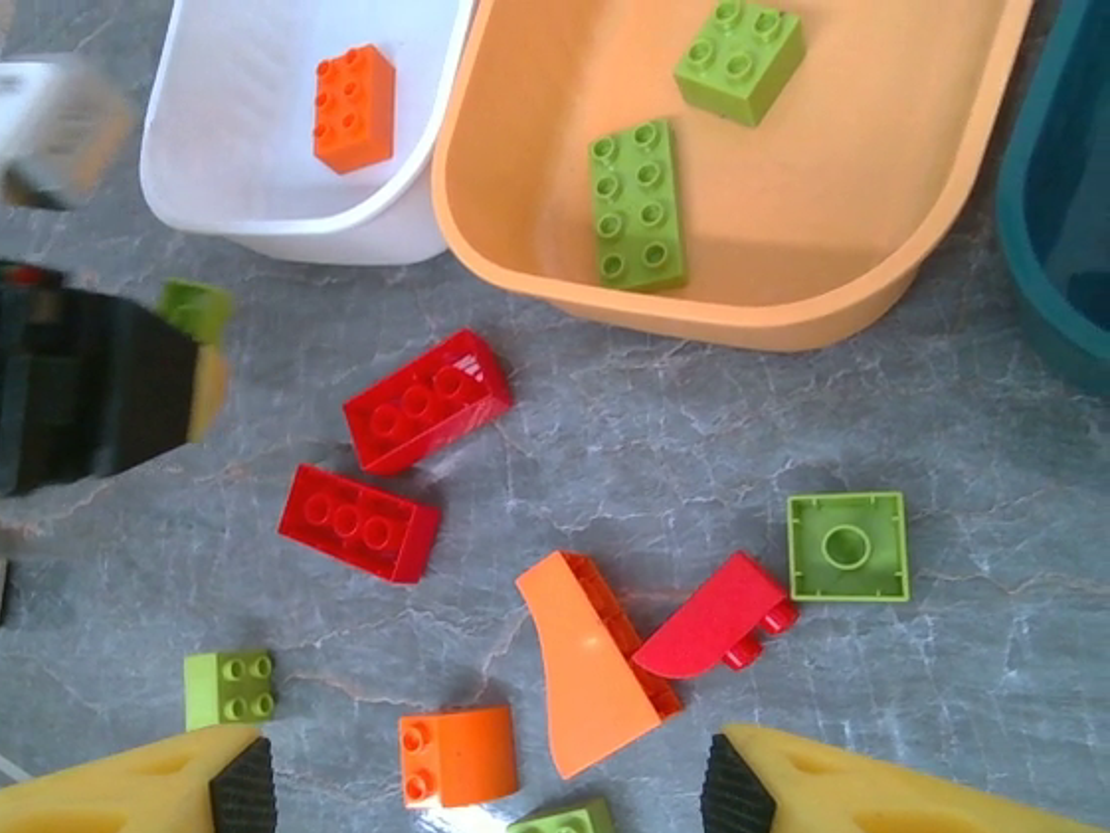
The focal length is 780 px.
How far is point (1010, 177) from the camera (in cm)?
18.4
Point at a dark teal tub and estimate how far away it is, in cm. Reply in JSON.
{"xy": [1067, 262], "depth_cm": 22.8}
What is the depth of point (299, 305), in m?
0.373
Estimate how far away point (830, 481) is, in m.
0.253
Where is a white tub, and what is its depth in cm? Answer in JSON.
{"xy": [232, 169], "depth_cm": 37.9}
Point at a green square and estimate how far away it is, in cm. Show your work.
Location: (847, 539)
Opposite edges: (848, 495), (848, 600)
Size in the image = 600 − 495 = 105 px
Physical size ≈ 3.1 cm
Distance = focal length × physical size ÷ size in the image = 780 × 3.1 ÷ 105 = 23.0 cm
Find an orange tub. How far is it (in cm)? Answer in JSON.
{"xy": [818, 208], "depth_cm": 26.5}
